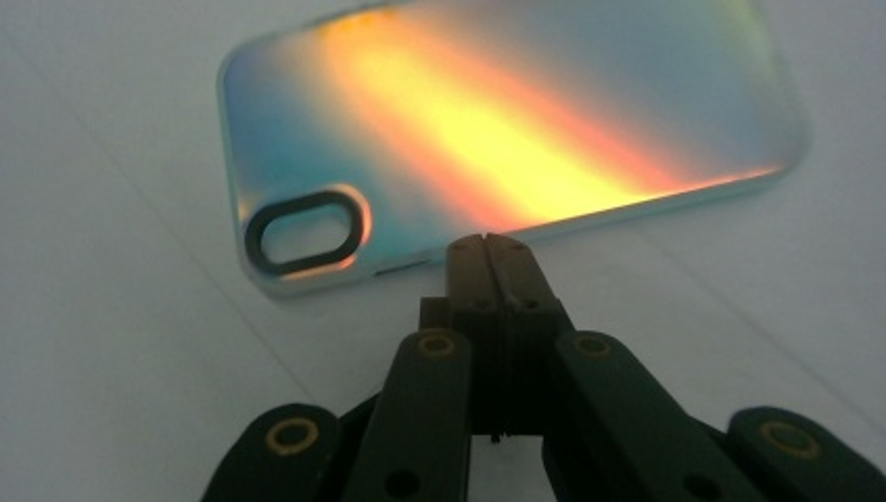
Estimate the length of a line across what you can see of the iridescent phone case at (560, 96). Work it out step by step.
Physical span ≈ 15.6 cm
Endpoints: (227, 174), (771, 48)
Span in the image = √((771 − 227)² + (174 − 48)²) = 558 px
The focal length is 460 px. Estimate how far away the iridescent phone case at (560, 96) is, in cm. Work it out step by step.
Depth = focal length × physical span / span in the image = 460 × 15.6 / 558 = 12.9 cm
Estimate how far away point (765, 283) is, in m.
0.11
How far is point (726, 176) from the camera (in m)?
0.12
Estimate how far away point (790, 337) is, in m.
0.11
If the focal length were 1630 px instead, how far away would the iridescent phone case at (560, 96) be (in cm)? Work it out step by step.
Depth = focal length × physical span / span in the image = 1630 × 15.6 / 558 = 45.6 cm
